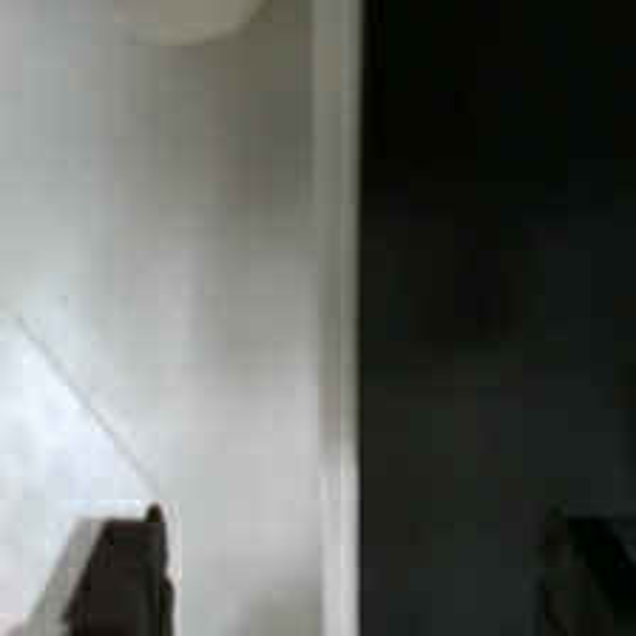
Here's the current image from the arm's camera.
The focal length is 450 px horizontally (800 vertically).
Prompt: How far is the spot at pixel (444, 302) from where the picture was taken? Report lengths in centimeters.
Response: 10.3 centimeters

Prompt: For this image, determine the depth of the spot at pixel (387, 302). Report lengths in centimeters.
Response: 10.3 centimeters

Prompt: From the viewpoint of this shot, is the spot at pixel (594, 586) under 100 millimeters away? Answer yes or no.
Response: yes

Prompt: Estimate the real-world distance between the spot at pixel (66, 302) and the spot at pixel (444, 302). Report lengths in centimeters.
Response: 8.4 centimeters

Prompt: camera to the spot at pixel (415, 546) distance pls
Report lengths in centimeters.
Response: 11.6 centimeters

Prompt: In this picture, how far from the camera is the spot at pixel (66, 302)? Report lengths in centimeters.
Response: 9.8 centimeters

